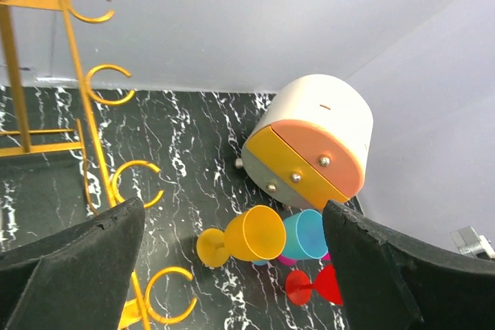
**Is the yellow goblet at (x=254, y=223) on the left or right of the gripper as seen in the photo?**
Right for the yellow goblet at (x=254, y=223).

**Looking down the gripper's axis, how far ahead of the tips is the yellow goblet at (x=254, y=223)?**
Approximately 17.4 cm.

